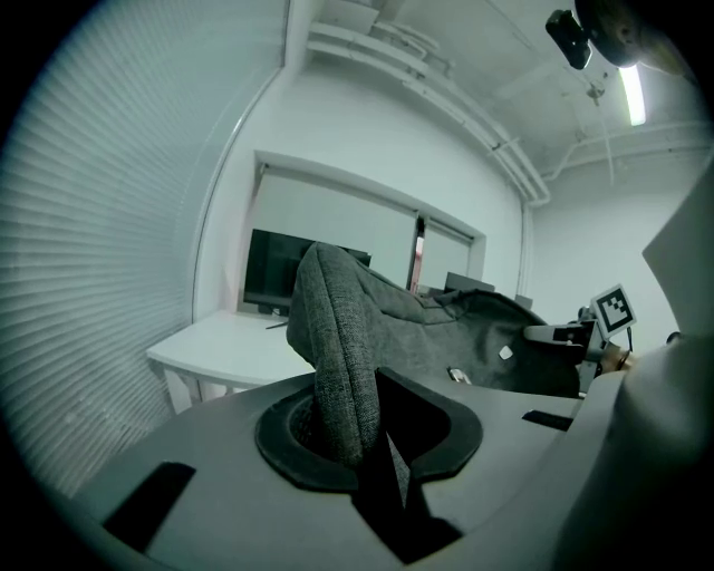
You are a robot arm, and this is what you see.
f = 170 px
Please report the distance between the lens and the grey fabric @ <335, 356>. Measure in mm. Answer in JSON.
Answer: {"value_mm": 79}
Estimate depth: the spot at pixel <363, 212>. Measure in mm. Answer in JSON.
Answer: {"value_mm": 1219}
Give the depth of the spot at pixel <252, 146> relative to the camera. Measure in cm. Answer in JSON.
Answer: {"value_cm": 76.1}
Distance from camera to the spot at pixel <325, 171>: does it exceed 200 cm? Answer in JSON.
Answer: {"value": false}
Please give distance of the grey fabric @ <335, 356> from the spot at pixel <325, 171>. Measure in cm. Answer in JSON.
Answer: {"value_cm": 127.1}
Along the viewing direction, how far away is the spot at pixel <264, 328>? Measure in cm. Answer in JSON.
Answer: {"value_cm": 73.6}
